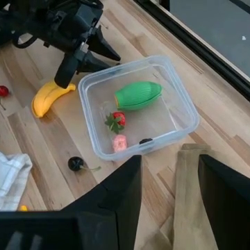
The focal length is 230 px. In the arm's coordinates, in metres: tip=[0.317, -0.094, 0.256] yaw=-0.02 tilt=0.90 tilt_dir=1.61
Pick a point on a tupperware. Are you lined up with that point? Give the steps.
Tupperware: at (136, 108)
Going straight down, the gripper lands at: (171, 228)
Offset right in the image ≈ -0.055 m
Offset up in the image ≈ 0.199 m
Image right, in the arm's axes = (cos(yaw), sin(yaw)) = (cos(-0.02), sin(-0.02)) = (1.000, -0.020)
Image up, in the arm's axes = (-sin(yaw), cos(yaw)) = (0.020, 1.000)
Move = offset right · image right + offset up · image up = -0.055 · (1.000, -0.020) + 0.199 · (0.020, 1.000) = (-0.051, 0.200) m
Target = tip + move = (0.317, -0.094) + (-0.051, 0.200) = (0.266, 0.106) m
Distance to move = √((-0.051)² + 0.200²) = 0.206 m
Lined up (within 0.02 m)? 0.206 ≥ 0.02, so no
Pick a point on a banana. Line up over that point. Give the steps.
Banana: at (50, 98)
Going straight down, the gripper lands at: (171, 228)
Offset right in the image ≈ -0.229 m
Offset up in the image ≈ 0.232 m
Image right, in the arm's axes = (cos(yaw), sin(yaw)) = (cos(-0.02), sin(-0.02)) = (1.000, -0.020)
Image up, in the arm's axes = (-sin(yaw), cos(yaw)) = (0.020, 1.000)
Move = offset right · image right + offset up · image up = -0.229 · (1.000, -0.020) + 0.232 · (0.020, 1.000) = (-0.224, 0.237) m
Target = tip + move = (0.317, -0.094) + (-0.224, 0.237) = (0.093, 0.143) m
Distance to move = √((-0.224)² + 0.237²) = 0.326 m
Lined up already (within 0.02 m)? 0.326 ≥ 0.02, so no
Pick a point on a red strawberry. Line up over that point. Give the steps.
Red strawberry: at (117, 119)
Going straight down, the gripper lands at: (171, 228)
Offset right in the image ≈ -0.086 m
Offset up in the image ≈ 0.171 m
Image right, in the arm's axes = (cos(yaw), sin(yaw)) = (cos(-0.02), sin(-0.02)) = (1.000, -0.020)
Image up, in the arm's axes = (-sin(yaw), cos(yaw)) = (0.020, 1.000)
Move = offset right · image right + offset up · image up = -0.086 · (1.000, -0.020) + 0.171 · (0.020, 1.000) = (-0.083, 0.173) m
Target = tip + move = (0.317, -0.094) + (-0.083, 0.173) = (0.234, 0.079) m
Distance to move = √((-0.083)² + 0.173²) = 0.192 m
Lined up already (within 0.02 m)? 0.192 ≥ 0.02, so no
